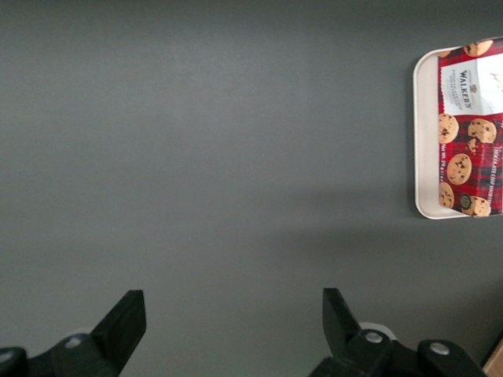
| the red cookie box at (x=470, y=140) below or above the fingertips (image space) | above |
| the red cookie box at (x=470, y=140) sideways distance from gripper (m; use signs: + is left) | -0.32 |
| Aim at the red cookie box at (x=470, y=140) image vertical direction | up |
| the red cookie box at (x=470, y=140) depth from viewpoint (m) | 0.43 |
